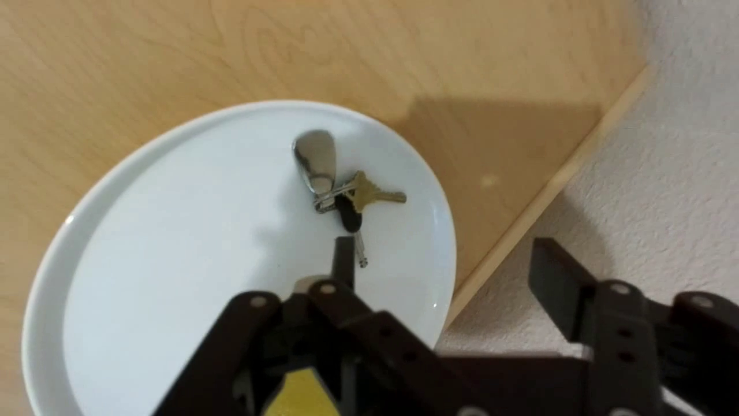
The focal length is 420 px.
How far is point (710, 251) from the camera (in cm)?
45.4
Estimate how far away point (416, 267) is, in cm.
31.9
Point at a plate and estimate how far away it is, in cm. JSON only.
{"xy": [196, 229], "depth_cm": 23.0}
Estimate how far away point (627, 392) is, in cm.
7.4
